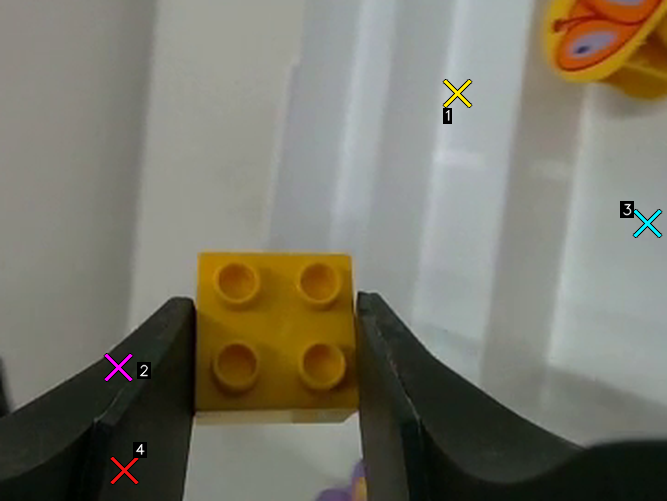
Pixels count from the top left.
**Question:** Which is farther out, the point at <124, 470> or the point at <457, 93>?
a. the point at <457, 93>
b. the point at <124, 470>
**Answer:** a

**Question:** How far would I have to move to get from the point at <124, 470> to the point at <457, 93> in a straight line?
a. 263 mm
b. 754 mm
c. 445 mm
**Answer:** a

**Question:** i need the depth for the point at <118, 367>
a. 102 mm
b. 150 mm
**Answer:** a

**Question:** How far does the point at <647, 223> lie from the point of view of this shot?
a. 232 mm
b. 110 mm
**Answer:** a

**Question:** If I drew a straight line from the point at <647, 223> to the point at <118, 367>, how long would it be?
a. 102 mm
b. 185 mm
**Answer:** b

